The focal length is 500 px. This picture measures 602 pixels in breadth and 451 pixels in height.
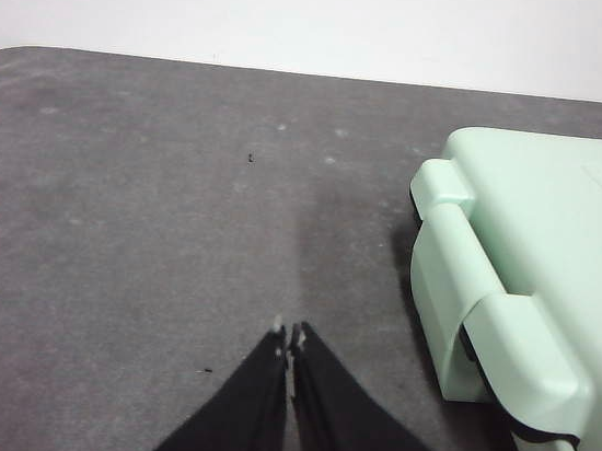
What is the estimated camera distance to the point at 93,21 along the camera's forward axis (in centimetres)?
64.5

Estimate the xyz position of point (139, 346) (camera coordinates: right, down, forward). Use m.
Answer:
(-0.086, 0.064, 0.264)

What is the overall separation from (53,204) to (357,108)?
0.36m

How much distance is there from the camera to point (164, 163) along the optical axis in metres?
0.43

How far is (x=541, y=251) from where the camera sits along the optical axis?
22.3cm

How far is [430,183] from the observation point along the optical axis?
0.29 meters

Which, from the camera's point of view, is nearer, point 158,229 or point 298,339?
point 298,339

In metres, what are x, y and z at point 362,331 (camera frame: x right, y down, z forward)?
(0.036, 0.062, 0.292)

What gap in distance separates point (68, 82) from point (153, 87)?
9.4 centimetres

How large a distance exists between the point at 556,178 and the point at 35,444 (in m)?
0.29

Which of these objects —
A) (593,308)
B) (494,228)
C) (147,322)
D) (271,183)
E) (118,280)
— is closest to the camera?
(593,308)

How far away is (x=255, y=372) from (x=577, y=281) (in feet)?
0.54

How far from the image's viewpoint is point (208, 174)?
0.42 meters

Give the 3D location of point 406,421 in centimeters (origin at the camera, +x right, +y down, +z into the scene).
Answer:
(5.1, 9.6, 24.5)

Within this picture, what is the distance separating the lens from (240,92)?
60.1 centimetres

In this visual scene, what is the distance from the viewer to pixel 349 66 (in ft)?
2.25

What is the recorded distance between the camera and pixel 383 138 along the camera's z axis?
20.86 inches

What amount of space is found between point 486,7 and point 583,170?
17.10 inches

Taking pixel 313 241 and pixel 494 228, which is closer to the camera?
pixel 494 228

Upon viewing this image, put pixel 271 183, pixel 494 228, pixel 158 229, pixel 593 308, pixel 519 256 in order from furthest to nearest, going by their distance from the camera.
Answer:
pixel 271 183, pixel 158 229, pixel 494 228, pixel 519 256, pixel 593 308

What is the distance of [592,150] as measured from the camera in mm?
325

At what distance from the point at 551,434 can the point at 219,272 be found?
0.673ft

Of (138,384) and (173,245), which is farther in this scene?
(173,245)
